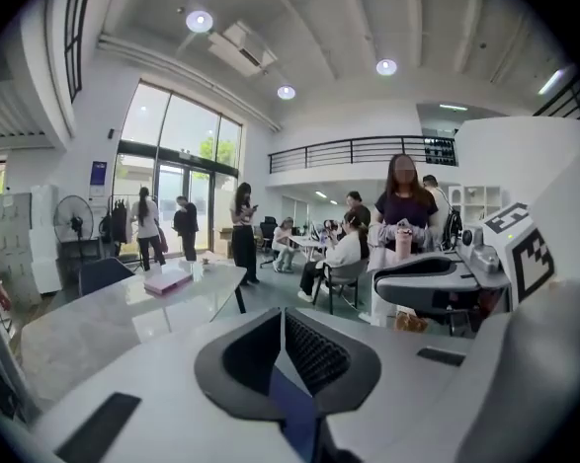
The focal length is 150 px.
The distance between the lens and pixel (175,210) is 3.09 m.
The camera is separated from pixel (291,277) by 2.75 m.
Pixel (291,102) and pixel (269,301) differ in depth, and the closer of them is pixel (269,301).
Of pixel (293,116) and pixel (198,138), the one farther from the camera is pixel (293,116).
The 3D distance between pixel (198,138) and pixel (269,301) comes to 4.41 m.
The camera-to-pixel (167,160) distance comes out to 2.71 m.
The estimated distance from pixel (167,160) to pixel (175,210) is 1.26 m.
